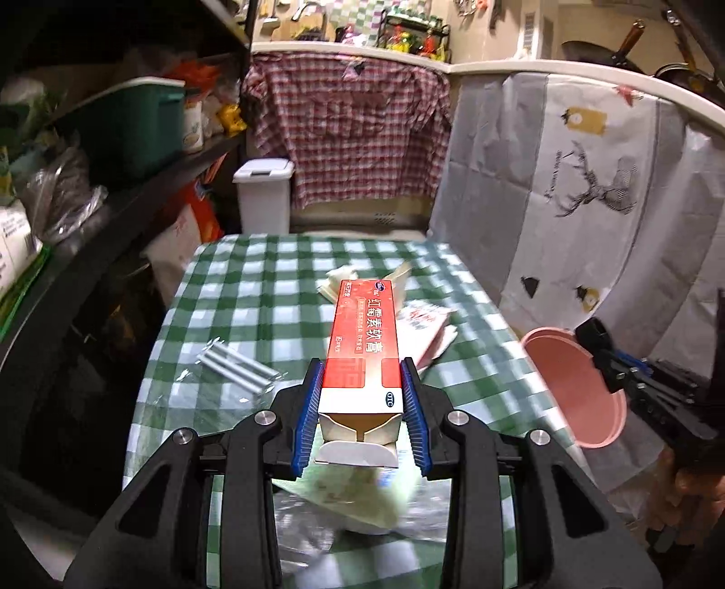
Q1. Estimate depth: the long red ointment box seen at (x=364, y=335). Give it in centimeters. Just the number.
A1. 13.5

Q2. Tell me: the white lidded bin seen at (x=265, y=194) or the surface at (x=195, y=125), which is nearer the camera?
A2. surface at (x=195, y=125)

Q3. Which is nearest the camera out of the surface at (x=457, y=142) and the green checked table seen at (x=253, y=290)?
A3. green checked table seen at (x=253, y=290)

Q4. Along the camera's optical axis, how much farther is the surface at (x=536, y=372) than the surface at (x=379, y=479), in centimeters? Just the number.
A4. 15.2

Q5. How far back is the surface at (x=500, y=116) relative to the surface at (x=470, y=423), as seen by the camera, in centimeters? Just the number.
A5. 57.5

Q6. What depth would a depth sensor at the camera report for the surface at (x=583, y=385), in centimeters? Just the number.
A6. 40.3

